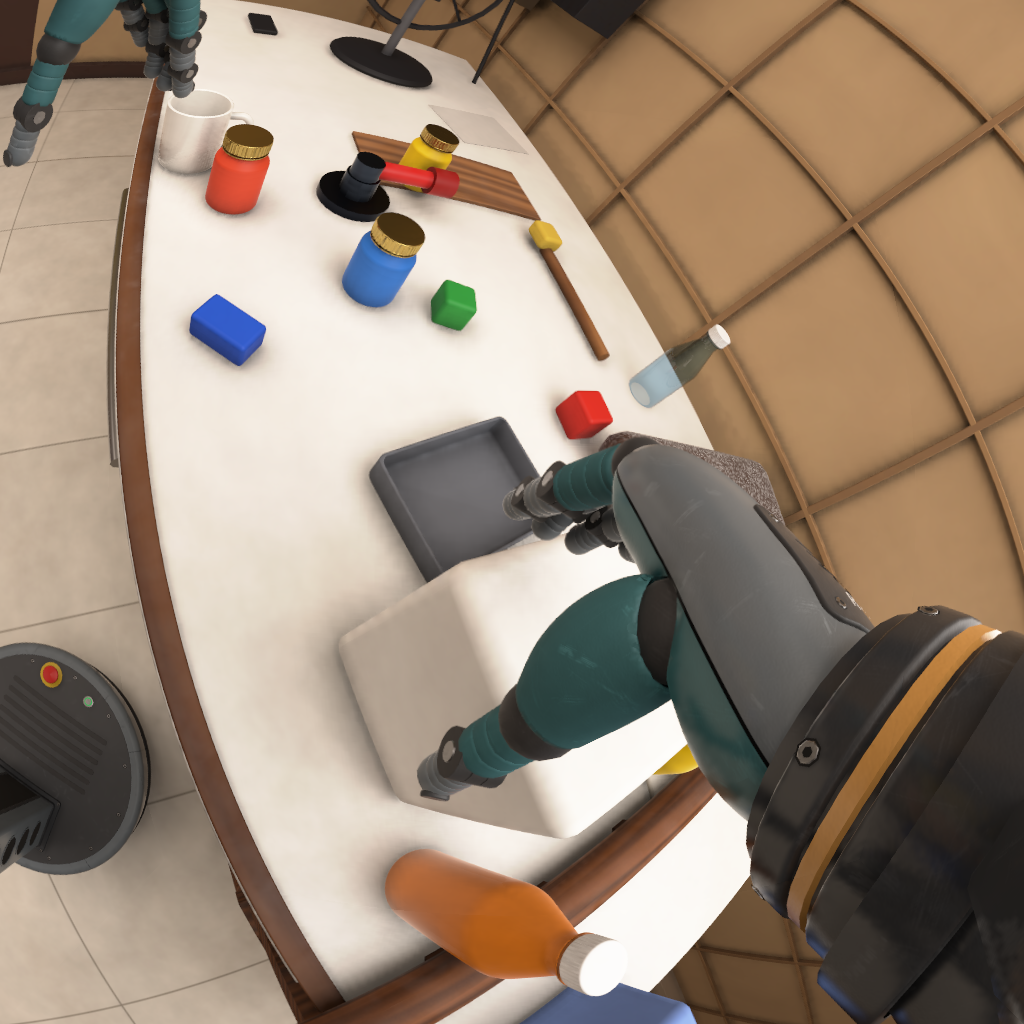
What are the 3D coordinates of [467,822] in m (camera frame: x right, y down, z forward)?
(-0.039, 0.272, 0.393)

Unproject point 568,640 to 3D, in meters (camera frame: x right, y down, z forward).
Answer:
(0.012, 0.026, 0.103)

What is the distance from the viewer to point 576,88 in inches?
39.56

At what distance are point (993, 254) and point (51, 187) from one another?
8.652ft

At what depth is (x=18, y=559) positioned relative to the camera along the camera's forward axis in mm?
803

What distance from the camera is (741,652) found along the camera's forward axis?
0.244 ft

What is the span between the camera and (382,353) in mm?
542

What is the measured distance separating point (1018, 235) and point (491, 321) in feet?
2.864

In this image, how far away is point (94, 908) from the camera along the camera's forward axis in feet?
1.986

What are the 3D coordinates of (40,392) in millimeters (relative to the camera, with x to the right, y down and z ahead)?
(-1263, -320, 939)

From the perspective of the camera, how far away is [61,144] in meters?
1.111

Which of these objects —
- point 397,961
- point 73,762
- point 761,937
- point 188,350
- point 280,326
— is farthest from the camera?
point 761,937

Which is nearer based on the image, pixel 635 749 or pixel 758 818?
pixel 758 818

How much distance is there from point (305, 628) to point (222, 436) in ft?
0.607

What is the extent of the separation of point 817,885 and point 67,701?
3.541 feet

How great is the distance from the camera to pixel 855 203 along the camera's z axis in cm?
64.0

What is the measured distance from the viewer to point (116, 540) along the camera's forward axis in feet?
3.206

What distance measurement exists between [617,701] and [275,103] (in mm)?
990

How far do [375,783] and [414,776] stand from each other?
0.236 feet

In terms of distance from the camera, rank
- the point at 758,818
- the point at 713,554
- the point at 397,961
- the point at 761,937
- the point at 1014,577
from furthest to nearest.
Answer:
1. the point at 761,937
2. the point at 1014,577
3. the point at 397,961
4. the point at 713,554
5. the point at 758,818

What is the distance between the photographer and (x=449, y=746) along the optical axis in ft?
0.465

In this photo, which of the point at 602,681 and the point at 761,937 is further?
the point at 761,937

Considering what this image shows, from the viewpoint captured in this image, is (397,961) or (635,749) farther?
(397,961)
